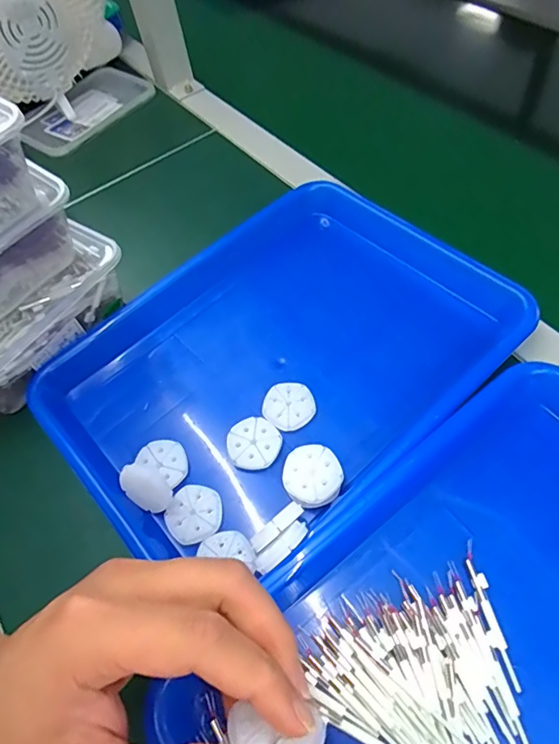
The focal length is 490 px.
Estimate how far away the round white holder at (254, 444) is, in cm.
34.8
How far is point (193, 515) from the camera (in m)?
0.324
